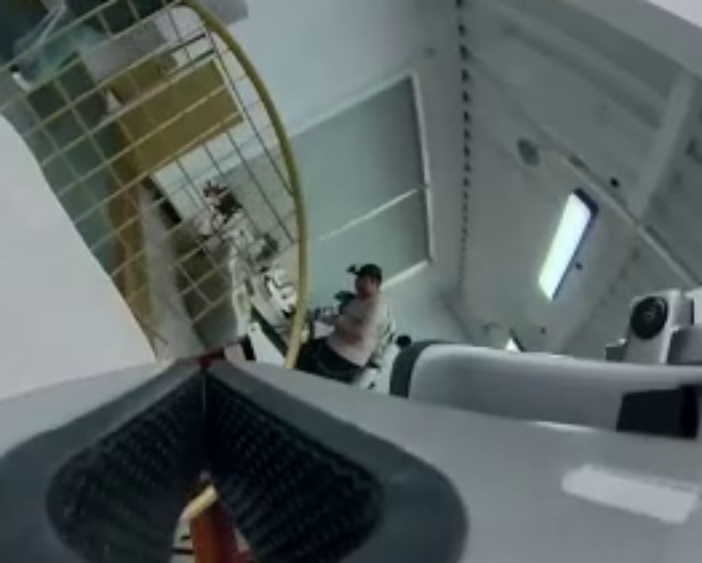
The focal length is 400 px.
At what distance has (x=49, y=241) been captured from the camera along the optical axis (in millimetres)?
288

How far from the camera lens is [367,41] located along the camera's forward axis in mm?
2657

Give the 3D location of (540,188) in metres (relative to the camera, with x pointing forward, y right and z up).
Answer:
(3.181, 1.481, 0.644)

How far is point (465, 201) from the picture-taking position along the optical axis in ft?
14.85

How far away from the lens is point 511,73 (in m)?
2.70

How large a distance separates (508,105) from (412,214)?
1780 mm

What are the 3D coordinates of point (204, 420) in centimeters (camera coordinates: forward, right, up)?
(10.8, -3.7, -4.0)

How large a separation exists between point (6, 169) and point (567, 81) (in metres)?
2.82

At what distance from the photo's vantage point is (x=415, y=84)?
320.9 centimetres

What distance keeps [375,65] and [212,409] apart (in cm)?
320.1

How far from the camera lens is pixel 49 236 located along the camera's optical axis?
0.29m

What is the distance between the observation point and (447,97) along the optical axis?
3392mm

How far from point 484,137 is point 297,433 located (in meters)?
3.82

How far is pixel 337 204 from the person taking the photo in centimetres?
392.2

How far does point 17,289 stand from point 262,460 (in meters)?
0.27

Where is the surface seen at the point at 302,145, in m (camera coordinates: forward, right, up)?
(3.158, -0.348, 1.084)

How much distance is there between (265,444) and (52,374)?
25.6cm

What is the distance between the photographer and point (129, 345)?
0.37m
